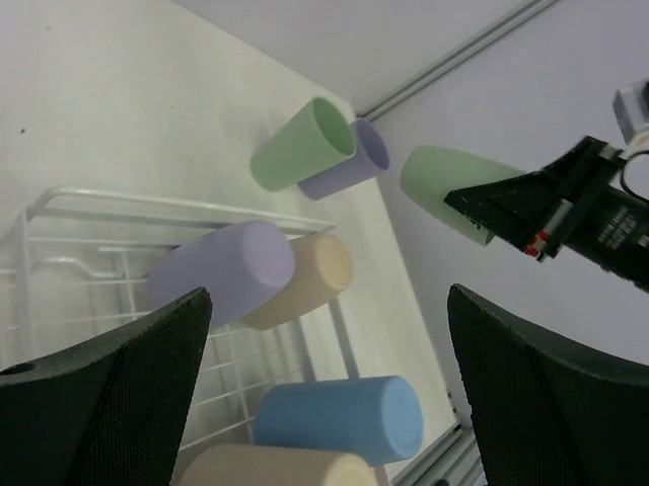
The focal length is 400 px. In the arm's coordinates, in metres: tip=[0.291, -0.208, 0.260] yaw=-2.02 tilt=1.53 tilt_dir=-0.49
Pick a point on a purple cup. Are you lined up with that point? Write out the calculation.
Purple cup: pixel (244, 260)
Spot straight below the gripper: (67, 407)
Error right in the image ≈ 0.029 m
Error up in the image ≈ 0.075 m
Image right, in the arm's axes = (cos(yaw), sin(yaw)) = (cos(-2.02), sin(-2.02)) = (-0.434, -0.901)
Image up, in the arm's axes = (-sin(yaw), cos(yaw)) = (0.901, -0.434)
Move = error right × image right + error up × image up = 0.029 × (-0.434, -0.901) + 0.075 × (0.901, -0.434) = (0.055, -0.059) m
Goal = tip + move = (0.291, -0.208) + (0.055, -0.059) = (0.346, -0.267) m
Distance to move = √(0.055² + (-0.059)²) = 0.081 m
Lined up (within 0.02 m)? 0.081 ≥ 0.02, so no
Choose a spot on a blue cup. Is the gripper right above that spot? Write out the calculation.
Blue cup: pixel (366, 417)
Spot straight below the gripper: (67, 407)
Error right in the image ≈ 0.150 m
Error up in the image ≈ -0.004 m
Image right, in the arm's axes = (cos(yaw), sin(yaw)) = (cos(-2.02), sin(-2.02)) = (-0.434, -0.901)
Image up, in the arm's axes = (-sin(yaw), cos(yaw)) = (0.901, -0.434)
Move = error right × image right + error up × image up = 0.150 × (-0.434, -0.901) + (-0.004) × (0.901, -0.434) = (-0.069, -0.133) m
Goal = tip + move = (0.291, -0.208) + (-0.069, -0.133) = (0.222, -0.341) m
Distance to move = √((-0.069)² + (-0.133)²) = 0.150 m
Lined up (within 0.02 m)? 0.150 ≥ 0.02, so no
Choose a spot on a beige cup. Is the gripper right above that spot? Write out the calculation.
Beige cup: pixel (322, 273)
Spot straight below the gripper: (67, 407)
Error right in the image ≈ 0.107 m
Error up in the image ≈ 0.102 m
Image right, in the arm's axes = (cos(yaw), sin(yaw)) = (cos(-2.02), sin(-2.02)) = (-0.434, -0.901)
Image up, in the arm's axes = (-sin(yaw), cos(yaw)) = (0.901, -0.434)
Move = error right × image right + error up × image up = 0.107 × (-0.434, -0.901) + 0.102 × (0.901, -0.434) = (0.045, -0.141) m
Goal = tip + move = (0.291, -0.208) + (0.045, -0.141) = (0.336, -0.349) m
Distance to move = √(0.045² + (-0.141)²) = 0.148 m
Lined up (within 0.02 m)? 0.148 ≥ 0.02, so no
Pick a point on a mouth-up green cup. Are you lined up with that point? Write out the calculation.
Mouth-up green cup: pixel (316, 141)
Spot straight below the gripper: (67, 407)
Error right in the image ≈ 0.121 m
Error up in the image ≈ 0.302 m
Image right, in the arm's axes = (cos(yaw), sin(yaw)) = (cos(-2.02), sin(-2.02)) = (-0.434, -0.901)
Image up, in the arm's axes = (-sin(yaw), cos(yaw)) = (0.901, -0.434)
Move = error right × image right + error up × image up = 0.121 × (-0.434, -0.901) + 0.302 × (0.901, -0.434) = (0.220, -0.240) m
Goal = tip + move = (0.291, -0.208) + (0.220, -0.240) = (0.511, -0.448) m
Distance to move = √(0.220² + (-0.240)²) = 0.326 m
Lined up (within 0.02 m)? 0.326 ≥ 0.02, so no
